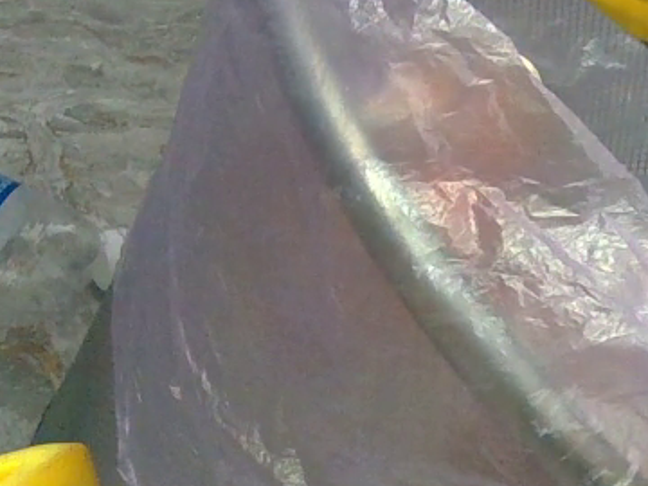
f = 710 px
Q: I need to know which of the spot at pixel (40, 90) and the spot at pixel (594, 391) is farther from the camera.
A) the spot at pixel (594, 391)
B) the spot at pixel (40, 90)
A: B
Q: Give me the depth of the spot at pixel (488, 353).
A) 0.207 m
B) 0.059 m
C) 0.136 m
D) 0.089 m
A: D
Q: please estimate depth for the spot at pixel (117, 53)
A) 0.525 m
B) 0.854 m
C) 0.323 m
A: A
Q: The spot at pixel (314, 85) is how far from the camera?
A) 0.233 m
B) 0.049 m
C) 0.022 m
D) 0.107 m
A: D
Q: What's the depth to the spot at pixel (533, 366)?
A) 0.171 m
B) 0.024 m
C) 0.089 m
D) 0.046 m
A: C
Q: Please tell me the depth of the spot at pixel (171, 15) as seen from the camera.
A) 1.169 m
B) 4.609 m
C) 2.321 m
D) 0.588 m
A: D
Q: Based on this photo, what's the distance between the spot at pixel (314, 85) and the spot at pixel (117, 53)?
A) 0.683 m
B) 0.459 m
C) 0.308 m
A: B
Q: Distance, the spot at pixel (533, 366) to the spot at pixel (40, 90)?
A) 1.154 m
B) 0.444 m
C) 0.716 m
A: B
